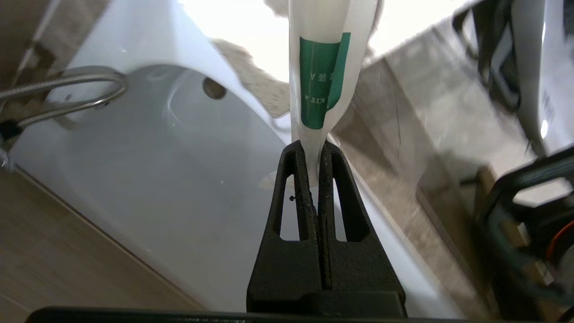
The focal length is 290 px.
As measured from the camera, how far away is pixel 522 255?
24.9 cm

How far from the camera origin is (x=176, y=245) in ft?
2.734

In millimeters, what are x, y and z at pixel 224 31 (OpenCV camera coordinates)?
(-38, -83, 180)

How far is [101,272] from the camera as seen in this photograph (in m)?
0.750

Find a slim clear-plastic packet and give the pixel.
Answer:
[330, 58]

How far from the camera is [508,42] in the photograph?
0.732 m

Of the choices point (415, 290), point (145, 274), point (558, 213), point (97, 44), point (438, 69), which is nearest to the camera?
point (558, 213)

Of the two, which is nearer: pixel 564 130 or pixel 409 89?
pixel 564 130

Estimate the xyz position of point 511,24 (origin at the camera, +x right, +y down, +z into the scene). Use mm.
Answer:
(550, -343, 702)

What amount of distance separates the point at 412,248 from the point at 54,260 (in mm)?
822

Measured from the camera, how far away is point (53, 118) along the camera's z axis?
602 millimetres

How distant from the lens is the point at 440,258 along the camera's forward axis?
600mm

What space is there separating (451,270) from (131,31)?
29.20 inches

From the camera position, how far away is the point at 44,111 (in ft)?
1.871

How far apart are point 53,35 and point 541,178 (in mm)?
693

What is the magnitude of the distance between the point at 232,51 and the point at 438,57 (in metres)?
0.969

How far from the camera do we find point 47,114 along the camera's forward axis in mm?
562

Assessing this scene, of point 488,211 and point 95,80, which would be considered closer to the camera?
point 488,211
